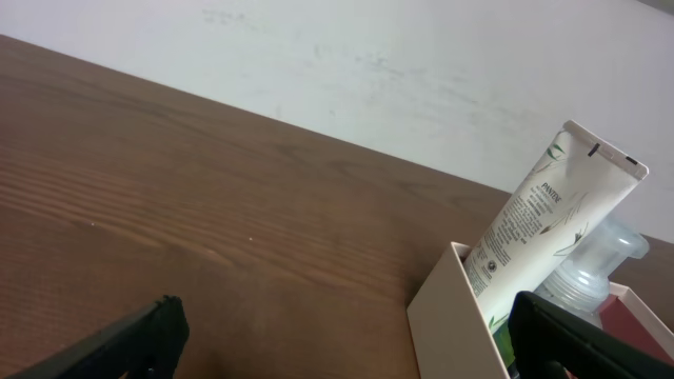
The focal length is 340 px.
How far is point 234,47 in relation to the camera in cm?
55.0

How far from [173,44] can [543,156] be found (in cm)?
55.9

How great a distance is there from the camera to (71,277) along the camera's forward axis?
25.6cm

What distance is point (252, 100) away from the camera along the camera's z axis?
59.5 centimetres

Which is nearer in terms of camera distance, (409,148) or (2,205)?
(2,205)

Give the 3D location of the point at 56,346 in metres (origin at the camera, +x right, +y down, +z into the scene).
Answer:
(-0.180, 0.100, 0.216)

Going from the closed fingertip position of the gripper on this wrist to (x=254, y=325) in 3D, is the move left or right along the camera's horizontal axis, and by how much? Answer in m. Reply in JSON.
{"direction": "left", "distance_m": 0.066}

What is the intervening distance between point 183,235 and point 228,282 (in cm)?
6.9

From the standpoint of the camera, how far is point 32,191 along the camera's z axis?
1.022 feet

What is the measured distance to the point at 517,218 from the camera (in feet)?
0.768

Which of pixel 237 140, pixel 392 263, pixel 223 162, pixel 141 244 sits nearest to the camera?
pixel 141 244

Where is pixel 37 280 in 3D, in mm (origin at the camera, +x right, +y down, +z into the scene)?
(-220, 66, 247)

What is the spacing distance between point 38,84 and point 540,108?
0.773 m

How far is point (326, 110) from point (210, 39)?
0.218 metres

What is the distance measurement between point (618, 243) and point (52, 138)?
1.763 feet

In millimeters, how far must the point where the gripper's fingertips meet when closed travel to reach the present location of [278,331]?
201

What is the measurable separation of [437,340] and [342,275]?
11.2 centimetres

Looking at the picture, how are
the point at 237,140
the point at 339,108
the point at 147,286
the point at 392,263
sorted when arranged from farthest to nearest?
1. the point at 339,108
2. the point at 237,140
3. the point at 392,263
4. the point at 147,286

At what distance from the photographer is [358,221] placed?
1.421 ft

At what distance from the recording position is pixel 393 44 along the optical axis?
0.542 metres

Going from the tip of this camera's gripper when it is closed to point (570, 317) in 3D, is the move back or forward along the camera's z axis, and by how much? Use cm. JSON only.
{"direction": "back", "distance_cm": 2.0}

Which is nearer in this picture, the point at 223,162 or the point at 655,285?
the point at 223,162

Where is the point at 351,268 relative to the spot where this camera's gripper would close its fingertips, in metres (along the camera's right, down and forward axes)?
(0.013, 0.049, 0.263)

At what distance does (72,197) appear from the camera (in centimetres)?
32.0

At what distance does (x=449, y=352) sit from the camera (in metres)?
0.251

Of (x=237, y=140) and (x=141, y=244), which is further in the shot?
(x=237, y=140)

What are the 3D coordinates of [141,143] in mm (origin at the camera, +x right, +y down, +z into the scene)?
(-248, -58, 426)
